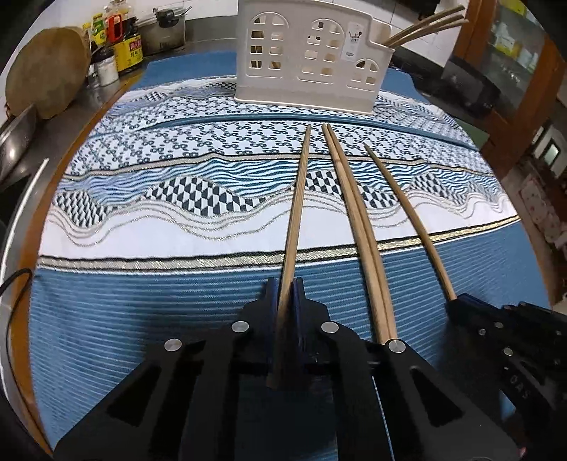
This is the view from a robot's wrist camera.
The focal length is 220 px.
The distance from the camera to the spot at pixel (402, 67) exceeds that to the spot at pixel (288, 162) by 0.45 m.
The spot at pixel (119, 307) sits 0.11 m from the camera.
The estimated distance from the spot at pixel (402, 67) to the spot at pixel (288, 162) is 0.91 m.
